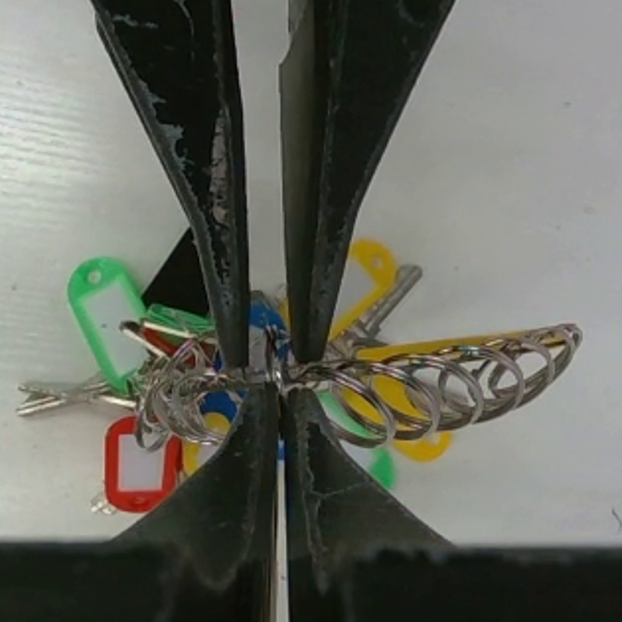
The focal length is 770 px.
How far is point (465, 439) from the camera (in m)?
0.291
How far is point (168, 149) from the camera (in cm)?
11.4
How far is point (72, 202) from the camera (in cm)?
26.3
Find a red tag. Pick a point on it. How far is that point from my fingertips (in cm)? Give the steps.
Where the fingertips would meet: pixel (284, 403), depth ≈ 14.9 cm
Red tag: pixel (143, 476), depth ≈ 26.2 cm
Ahead = object depth - fingertip depth = 26.2 - 14.9 = 11.3 cm
Right of the fingertips ≈ -4.9 cm
Down from the fingertips ≈ 3.8 cm
Straight-line distance = √(ahead² + right² + down²) = √(11.3² + (-4.9)² + 3.8²) = 12.9 cm
